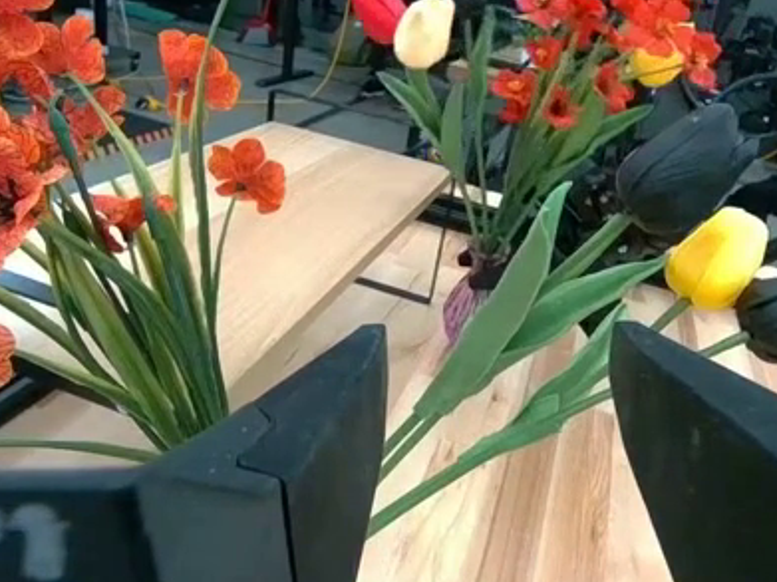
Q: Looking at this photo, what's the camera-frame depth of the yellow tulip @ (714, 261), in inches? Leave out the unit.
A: 10.6
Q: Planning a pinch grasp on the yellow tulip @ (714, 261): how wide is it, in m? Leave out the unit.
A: 0.031
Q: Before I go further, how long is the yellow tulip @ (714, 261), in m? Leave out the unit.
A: 0.045
